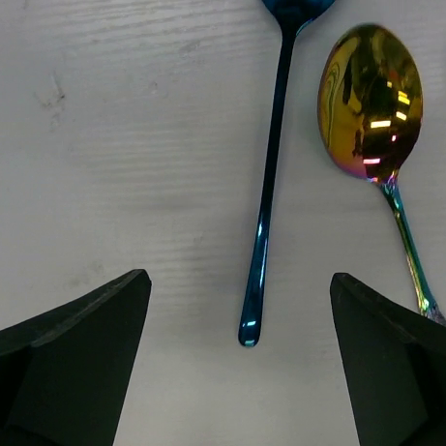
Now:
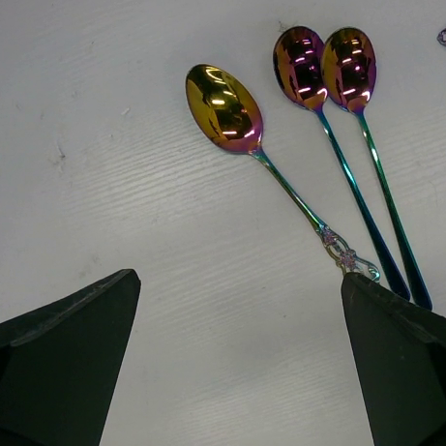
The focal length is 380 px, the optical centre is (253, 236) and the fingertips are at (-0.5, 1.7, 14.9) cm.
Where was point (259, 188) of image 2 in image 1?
[370, 235]
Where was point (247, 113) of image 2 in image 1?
[401, 127]
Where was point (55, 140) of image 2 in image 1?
[52, 65]
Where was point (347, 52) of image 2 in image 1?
out of view
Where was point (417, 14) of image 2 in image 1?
out of view
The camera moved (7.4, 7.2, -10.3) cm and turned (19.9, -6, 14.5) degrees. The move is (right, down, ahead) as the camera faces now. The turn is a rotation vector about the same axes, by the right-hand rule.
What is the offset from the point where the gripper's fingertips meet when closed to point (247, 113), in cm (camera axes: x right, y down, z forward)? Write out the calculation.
In image 1: (401, 127)
Lens distortion: small
Without the rotation = (401, 127) rotated by (-19.9, 6, -14.5) degrees = (424, 221)
Shift in x = 424 - 247 = 177 px
Pixels from centre = 424 - 253 = 171 px
Depth = (focal length × move right - pixels from centre × move ahead) / shift = (380 × 7.4 - 171 × (-10.3)) / 177 = (2812 - (-1761.3)) / 177 = 4573.3 / 177 = 25.8 cm
Right of the camera = (x - centre x) × depth / focal length = (247 - 253) × 25.8 / 380 = -0.4 cm
Down from the camera = (y - centre y) × depth / focal length = (113 - 236) × 25.8 / 380 = -8.4 cm
Offset = (right, down, depth) - fingertips = (-0.4, -8.4, 25.8) - (-0.5, 1.7, 14.9) = (0.1, -10.1, 10.9) cm
Between the fingers? no
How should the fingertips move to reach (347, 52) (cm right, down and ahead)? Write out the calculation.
In image 1: out of view, so can't triangulate
Estimated depth ≈ 24.6 cm
Right of the camera = (x - centre x) × depth / focal length = (347 - 253) × 24.6 / 380 = 6.1 cm
Down from the camera = (y - centre y) × depth / focal length = (52 - 236) × 24.6 / 380 = -11.9 cm
Offset = (right, down, depth) - fingertips = (6.1, -11.9, 24.6) - (-0.5, 1.7, 14.9) = (6.6, -13.6, 9.7) cm
Between the fingers? no
